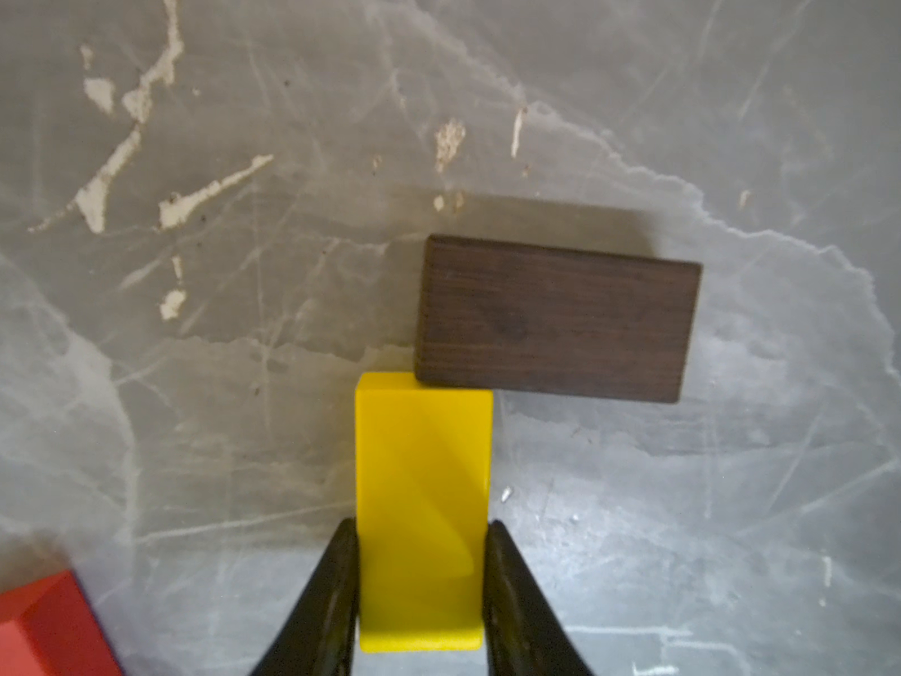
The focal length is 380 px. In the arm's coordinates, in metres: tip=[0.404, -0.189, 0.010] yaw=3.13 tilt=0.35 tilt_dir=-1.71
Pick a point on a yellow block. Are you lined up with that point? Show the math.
Yellow block: at (420, 508)
Where the gripper would land: (415, 540)
Gap right in the picture ~ 0.001 m
Gap up in the picture ~ 0.014 m
Picture right, in the arm's axes = (cos(yaw), sin(yaw)) = (cos(3.13), sin(3.13)) = (-1.000, 0.012)
Picture up, in the arm's axes = (-sin(yaw), cos(yaw)) = (-0.012, -1.000)
Move = gap right * picture right + gap up * picture up = 0.001 * (-1.000, 0.012) + 0.014 * (-0.012, -1.000) = (-0.001, -0.014) m
New position = tip + move = (0.404, -0.189) + (-0.001, -0.014) = (0.403, -0.203) m
Length of the move = sqrt((-0.001)**2 + (-0.014)**2) = 0.014 m
Lined up (within 0.02 m)? 0.014 < 0.02, so yes
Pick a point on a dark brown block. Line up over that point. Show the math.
Dark brown block: at (556, 319)
Where the gripper would land: (415, 540)
Gap right in the picture ~ 0.029 m
Gap up in the picture ~ 0.053 m
Picture right, in the arm's axes = (cos(yaw), sin(yaw)) = (cos(3.13), sin(3.13)) = (-1.000, 0.012)
Picture up, in the arm's axes = (-sin(yaw), cos(yaw)) = (-0.012, -1.000)
Move = gap right * picture right + gap up * picture up = 0.029 * (-1.000, 0.012) + 0.053 * (-0.012, -1.000) = (-0.030, -0.053) m
New position = tip + move = (0.404, -0.189) + (-0.030, -0.053) = (0.374, -0.242) m
Length of the move = sqrt((-0.030)**2 + (-0.053)**2) = 0.061 m
Lined up before moving (within 0.02 m)? 0.061 >= 0.02, so no
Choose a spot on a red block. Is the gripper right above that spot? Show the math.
Red block: at (10, 632)
Where the gripper would land: (415, 540)
Gap right in the picture ~ -0.092 m
Gap up in the picture ~ -0.013 m
Picture right, in the arm's axes = (cos(yaw), sin(yaw)) = (cos(3.13), sin(3.13)) = (-1.000, 0.012)
Picture up, in the arm's axes = (-sin(yaw), cos(yaw)) = (-0.012, -1.000)
Move = gap right * picture right + gap up * picture up = -0.092 * (-1.000, 0.012) + (-0.013) * (-0.012, -1.000) = (0.092, 0.012) m
New position = tip + move = (0.404, -0.189) + (0.092, 0.012) = (0.496, -0.177) m
Length of the move = sqrt(0.092**2 + 0.012**2) = 0.093 m
Lined up (within 0.02 m)? 0.093 >= 0.02, so no
